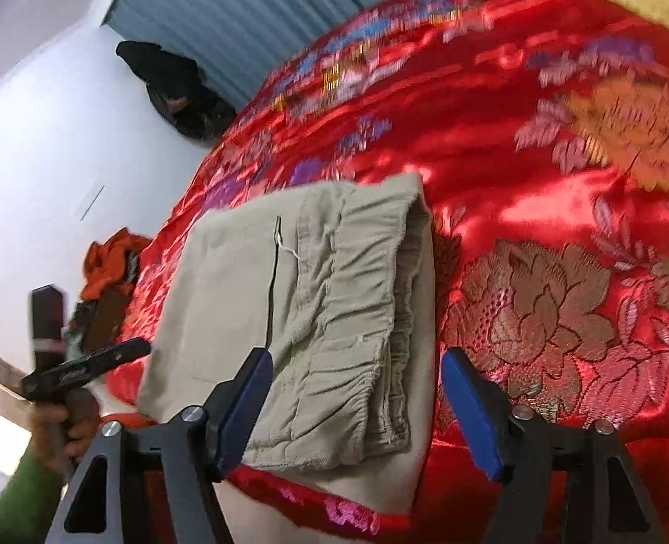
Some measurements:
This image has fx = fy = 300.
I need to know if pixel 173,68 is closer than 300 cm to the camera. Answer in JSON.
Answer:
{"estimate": true}
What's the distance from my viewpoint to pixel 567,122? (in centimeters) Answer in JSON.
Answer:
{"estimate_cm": 14.5}
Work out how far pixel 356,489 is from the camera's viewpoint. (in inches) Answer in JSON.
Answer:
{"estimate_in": 4.8}
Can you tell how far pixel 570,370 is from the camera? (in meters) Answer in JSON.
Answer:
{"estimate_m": 0.093}
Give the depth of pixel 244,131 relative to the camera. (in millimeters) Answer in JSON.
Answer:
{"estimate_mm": 638}
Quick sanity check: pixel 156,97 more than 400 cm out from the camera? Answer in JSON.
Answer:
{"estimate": false}
